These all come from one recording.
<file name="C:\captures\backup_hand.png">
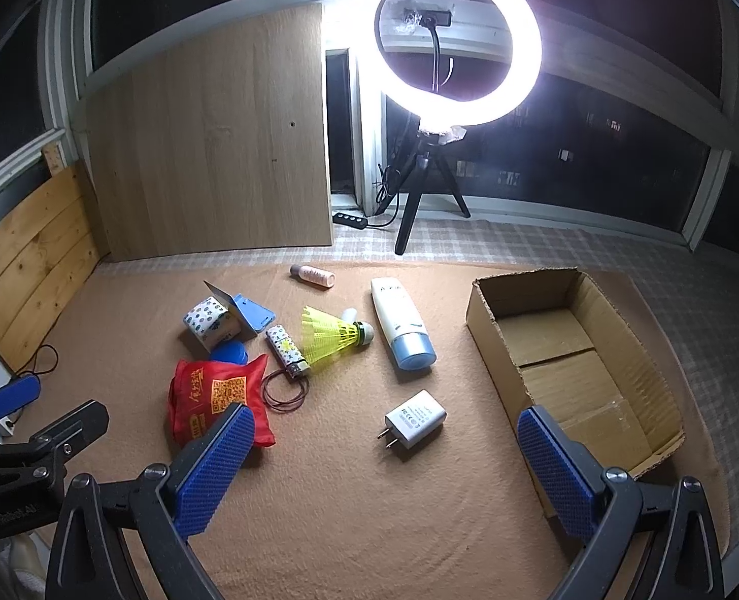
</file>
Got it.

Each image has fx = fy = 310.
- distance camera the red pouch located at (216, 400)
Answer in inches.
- The depth is 10.1 inches.
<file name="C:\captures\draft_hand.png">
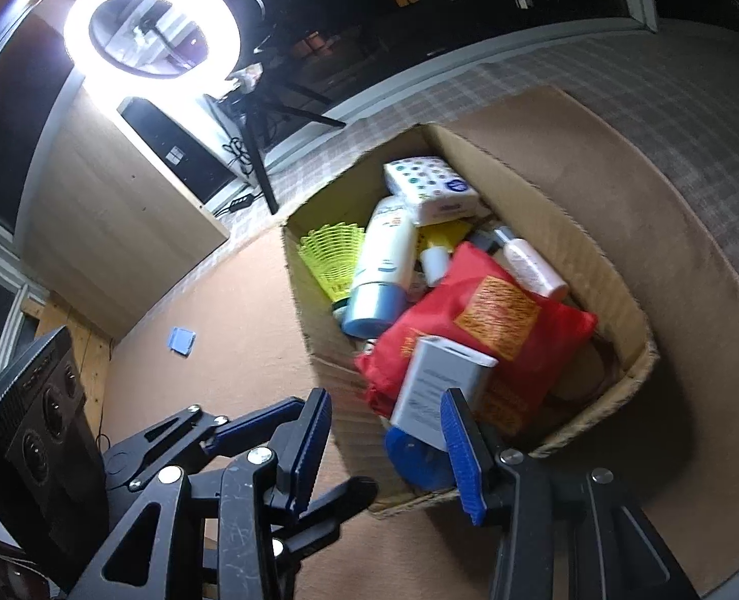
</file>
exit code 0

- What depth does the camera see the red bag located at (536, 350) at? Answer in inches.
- The depth is 5.5 inches.
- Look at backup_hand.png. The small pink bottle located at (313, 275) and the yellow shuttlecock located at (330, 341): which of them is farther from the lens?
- the small pink bottle
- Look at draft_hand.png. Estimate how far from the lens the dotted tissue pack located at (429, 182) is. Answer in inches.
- 9.2 inches or so.
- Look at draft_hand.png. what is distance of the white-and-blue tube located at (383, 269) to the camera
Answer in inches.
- Around 8.7 inches.
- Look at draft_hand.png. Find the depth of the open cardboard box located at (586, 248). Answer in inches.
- Estimated at 5.4 inches.
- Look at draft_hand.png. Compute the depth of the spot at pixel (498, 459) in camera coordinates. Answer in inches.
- About 2.9 inches.
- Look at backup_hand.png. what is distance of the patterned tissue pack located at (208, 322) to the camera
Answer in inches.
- Close to 14.2 inches.
